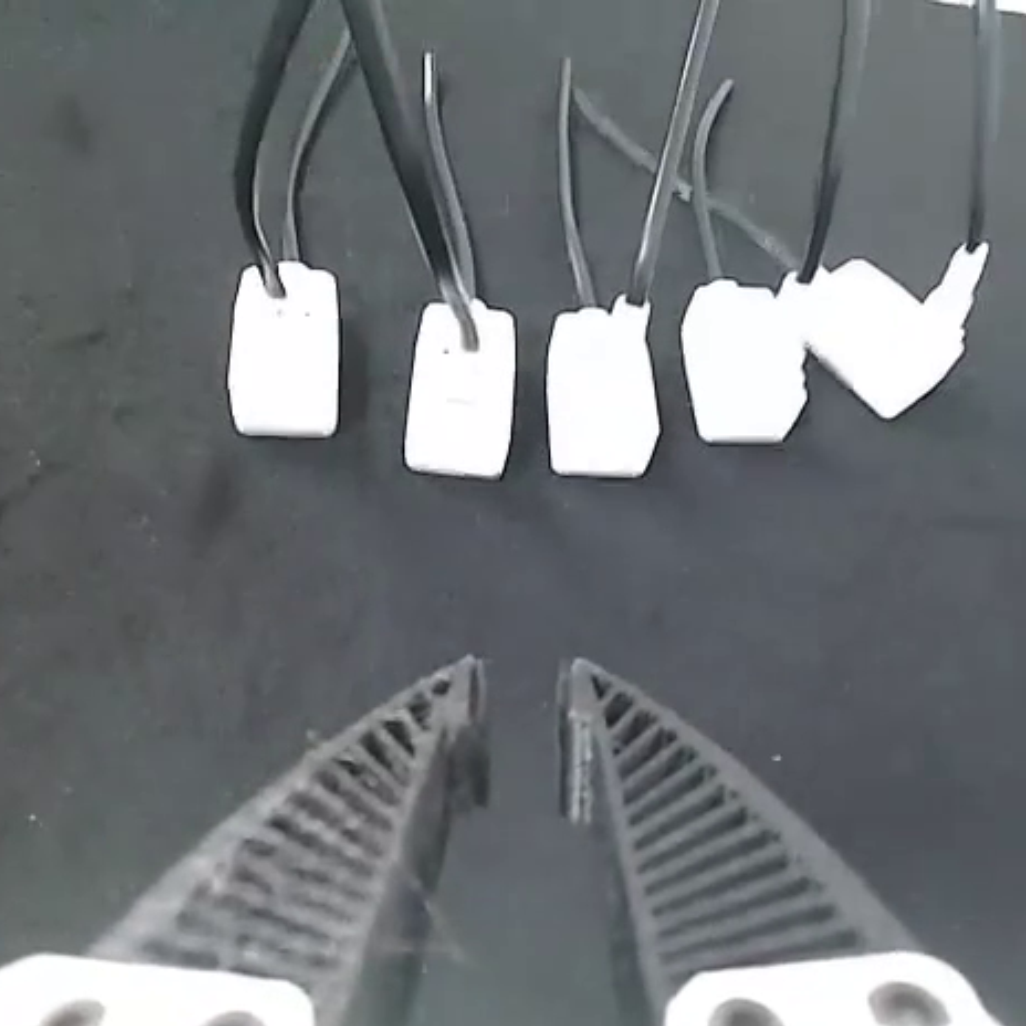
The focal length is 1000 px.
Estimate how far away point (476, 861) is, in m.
0.249
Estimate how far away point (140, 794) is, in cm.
24.0
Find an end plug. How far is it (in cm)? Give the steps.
Pixel: (881, 332)
Opposite edges: (893, 279), (909, 408)
Apparent size = sqrt((909 - 893)**2 + (408 - 279)**2) = 130 px
Real size ~ 4.3 cm
Distance = focal length * real size / apparent size = 1000 * 4.3 / 130 = 33.1 cm
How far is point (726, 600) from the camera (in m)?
0.283
